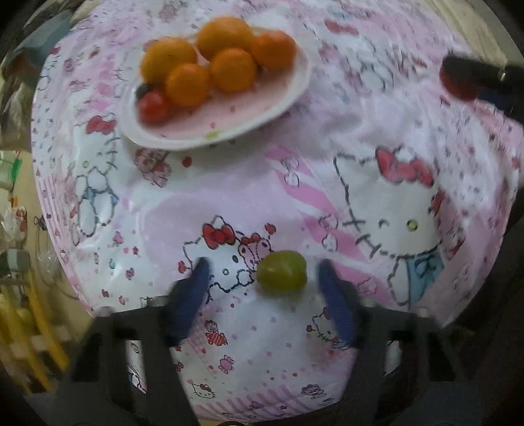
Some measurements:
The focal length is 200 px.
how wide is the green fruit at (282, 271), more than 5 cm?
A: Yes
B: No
B
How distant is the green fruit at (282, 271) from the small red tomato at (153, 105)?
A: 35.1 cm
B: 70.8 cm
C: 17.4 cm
C
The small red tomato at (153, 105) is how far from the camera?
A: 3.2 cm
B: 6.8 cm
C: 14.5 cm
C
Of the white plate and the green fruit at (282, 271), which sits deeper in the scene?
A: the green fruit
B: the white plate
B
